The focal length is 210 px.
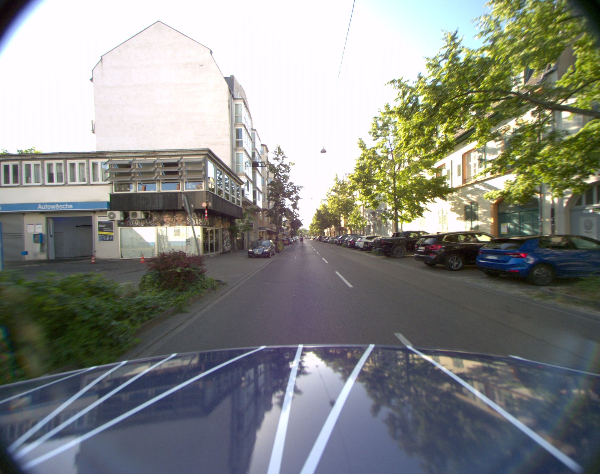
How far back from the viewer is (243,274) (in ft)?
32.5

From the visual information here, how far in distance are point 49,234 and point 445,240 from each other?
78.9ft

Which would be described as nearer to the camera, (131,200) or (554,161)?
(554,161)

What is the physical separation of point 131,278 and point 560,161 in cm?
1586

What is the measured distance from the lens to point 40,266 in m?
12.2

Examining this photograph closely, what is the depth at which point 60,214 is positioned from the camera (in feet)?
47.0

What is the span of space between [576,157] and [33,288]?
13.2m

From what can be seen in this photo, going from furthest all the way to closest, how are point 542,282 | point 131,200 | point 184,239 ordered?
point 184,239
point 131,200
point 542,282

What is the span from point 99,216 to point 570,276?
2301cm

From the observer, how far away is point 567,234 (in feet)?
32.9

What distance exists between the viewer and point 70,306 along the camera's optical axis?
2.63 m

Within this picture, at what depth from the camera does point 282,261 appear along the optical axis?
49.8 feet

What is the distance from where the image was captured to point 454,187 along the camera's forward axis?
56.4 ft

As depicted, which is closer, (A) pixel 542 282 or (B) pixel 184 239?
(A) pixel 542 282

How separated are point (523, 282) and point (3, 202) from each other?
27.4m

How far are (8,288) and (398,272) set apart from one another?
10854 millimetres

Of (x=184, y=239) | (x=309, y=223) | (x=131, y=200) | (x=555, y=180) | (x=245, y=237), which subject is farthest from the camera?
(x=309, y=223)

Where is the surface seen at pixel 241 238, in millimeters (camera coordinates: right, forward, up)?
(-7302, 25776, 78)

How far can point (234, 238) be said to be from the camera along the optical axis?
2229 centimetres

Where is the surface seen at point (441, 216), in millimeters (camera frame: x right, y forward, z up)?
(12640, 18958, 2093)

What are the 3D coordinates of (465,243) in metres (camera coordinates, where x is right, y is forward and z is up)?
(6.90, 8.85, -0.18)

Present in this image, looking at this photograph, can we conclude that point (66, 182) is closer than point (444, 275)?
No

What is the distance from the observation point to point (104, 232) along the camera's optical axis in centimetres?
1433
